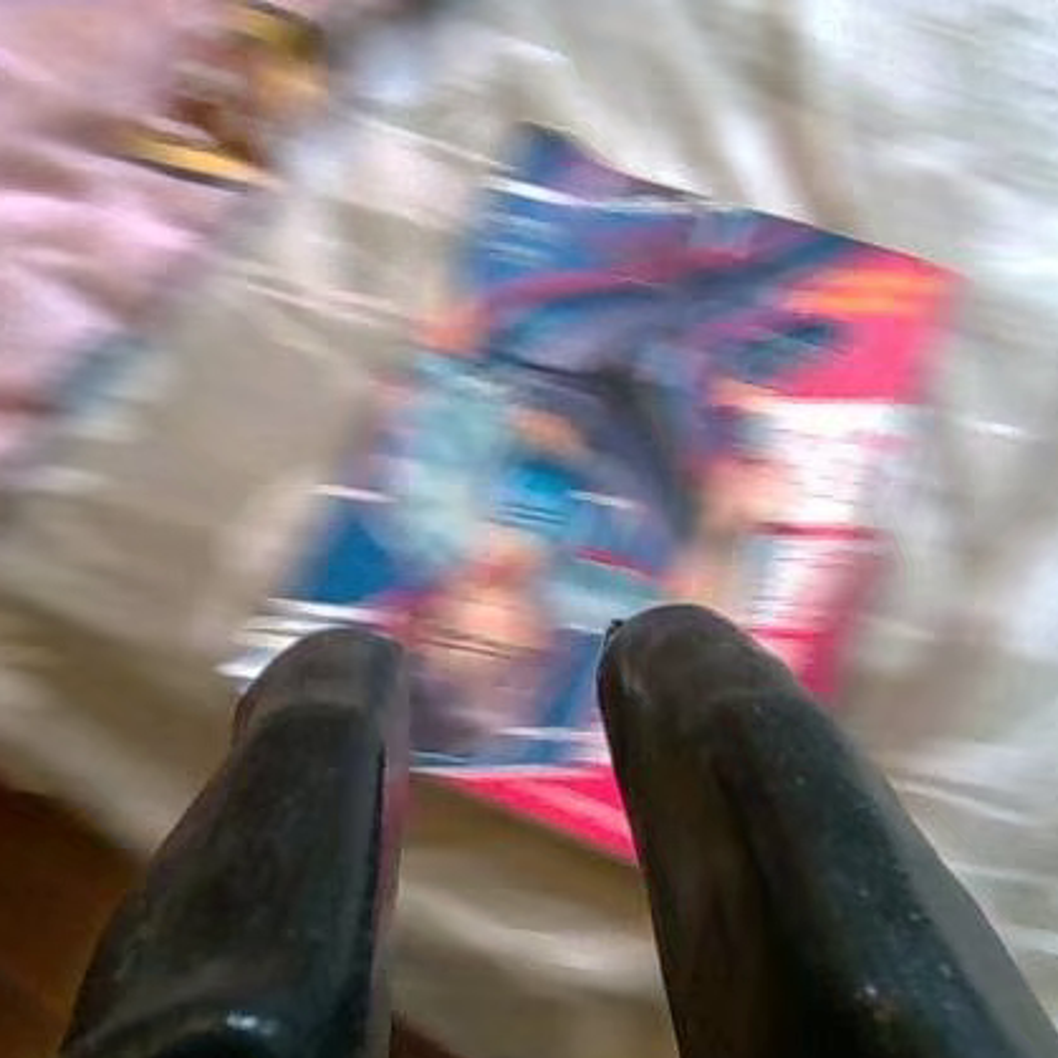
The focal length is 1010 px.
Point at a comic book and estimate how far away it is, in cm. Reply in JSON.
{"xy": [655, 402], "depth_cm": 30.3}
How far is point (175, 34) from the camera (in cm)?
32.1
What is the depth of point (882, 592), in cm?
28.8
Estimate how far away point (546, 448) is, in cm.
29.8
